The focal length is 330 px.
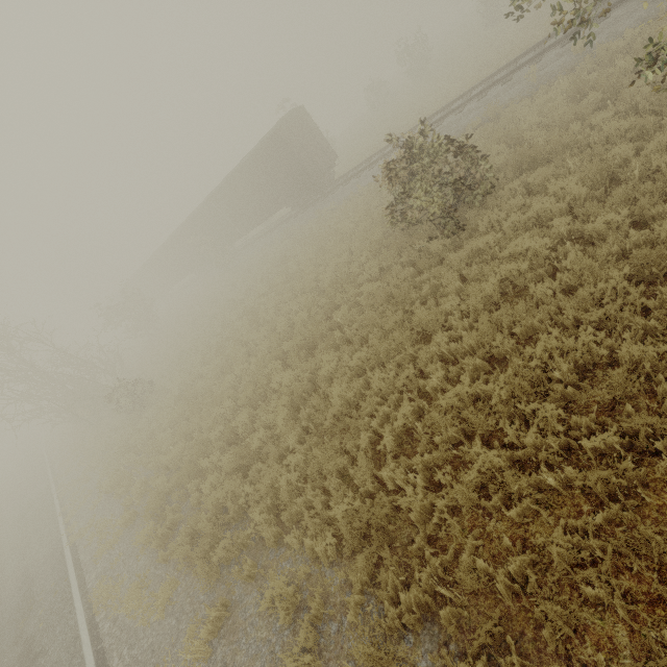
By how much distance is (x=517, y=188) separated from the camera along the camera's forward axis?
805 cm

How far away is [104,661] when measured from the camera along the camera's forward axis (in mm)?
6879

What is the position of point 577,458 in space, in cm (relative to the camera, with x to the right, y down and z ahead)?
(309, 157, 421)

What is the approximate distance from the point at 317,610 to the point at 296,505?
1.89 meters

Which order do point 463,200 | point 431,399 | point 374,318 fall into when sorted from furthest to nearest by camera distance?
point 463,200
point 374,318
point 431,399

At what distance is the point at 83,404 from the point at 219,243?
15352 mm

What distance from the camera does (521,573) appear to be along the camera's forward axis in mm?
3756

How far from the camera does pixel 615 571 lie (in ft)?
11.1

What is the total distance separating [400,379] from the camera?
6.48 metres

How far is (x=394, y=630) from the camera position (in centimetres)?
407

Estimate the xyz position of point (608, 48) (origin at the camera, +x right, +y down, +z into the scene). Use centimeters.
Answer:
(817, -848, 992)

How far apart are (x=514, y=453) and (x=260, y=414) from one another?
667 cm

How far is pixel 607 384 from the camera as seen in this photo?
4145 mm

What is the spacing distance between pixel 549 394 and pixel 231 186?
24130mm

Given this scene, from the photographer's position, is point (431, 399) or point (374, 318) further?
point (374, 318)

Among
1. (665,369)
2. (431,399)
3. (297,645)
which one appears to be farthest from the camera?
(431,399)

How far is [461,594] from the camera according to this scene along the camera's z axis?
404 centimetres

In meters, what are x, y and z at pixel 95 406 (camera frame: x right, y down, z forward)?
(-16.10, 4.97, 22.55)

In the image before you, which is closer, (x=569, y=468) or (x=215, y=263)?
(x=569, y=468)

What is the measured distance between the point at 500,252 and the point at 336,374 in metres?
4.86

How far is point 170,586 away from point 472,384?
7.55m

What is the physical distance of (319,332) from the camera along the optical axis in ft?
33.6
